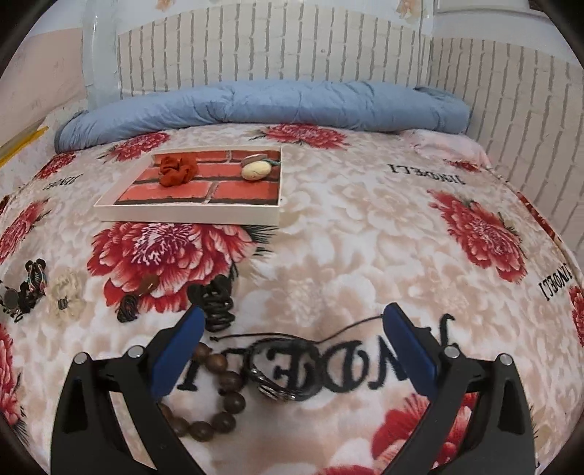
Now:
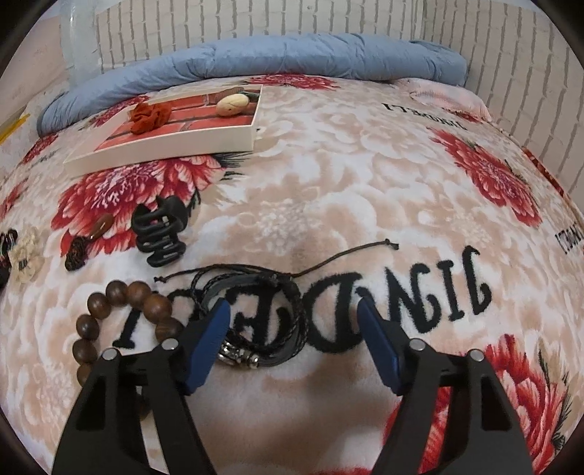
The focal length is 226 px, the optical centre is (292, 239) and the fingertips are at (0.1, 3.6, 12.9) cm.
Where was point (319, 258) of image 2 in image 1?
[333, 331]
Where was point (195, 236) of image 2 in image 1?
[238, 306]
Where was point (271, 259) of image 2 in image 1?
[298, 329]
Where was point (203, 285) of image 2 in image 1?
[248, 345]
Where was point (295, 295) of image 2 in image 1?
[316, 356]
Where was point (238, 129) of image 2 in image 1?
[266, 208]
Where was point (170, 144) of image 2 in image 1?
[205, 213]
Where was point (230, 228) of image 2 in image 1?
[266, 302]
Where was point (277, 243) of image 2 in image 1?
[303, 317]
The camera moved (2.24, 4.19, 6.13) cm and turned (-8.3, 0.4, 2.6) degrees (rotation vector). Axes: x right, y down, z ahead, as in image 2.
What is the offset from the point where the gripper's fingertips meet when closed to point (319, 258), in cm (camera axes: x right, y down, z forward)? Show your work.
In image 1: (333, 331)
Lens distortion: too large to triangulate
Depth by eye ≈ 15.0 cm
Right of the camera = (x − centre x) × depth / focal length = (319 − 292) × 15.0 / 226 = 1.8 cm
Down from the camera = (y − centre y) × depth / focal length = (258 − 239) × 15.0 / 226 = 1.3 cm
From the fingertips = (right, down, depth) − fingertips = (1.8, 1.3, 15.0) − (0.1, 3.6, 12.9) = (1.7, -2.3, 2.1) cm
Would closing now pinch that exact spot? no
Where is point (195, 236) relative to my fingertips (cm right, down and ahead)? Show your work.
In image 1: (238, 306)
Lens distortion: too large to triangulate
Depth by eye ≈ 16.8 cm
Right of the camera ≈ -7.8 cm
Down from the camera ≈ -0.3 cm
From the fingertips = (right, down, depth) − fingertips = (-7.8, -0.3, 16.8) − (0.1, 3.6, 12.9) = (-7.9, -3.9, 3.9) cm
Would closing now pinch that exact spot? no
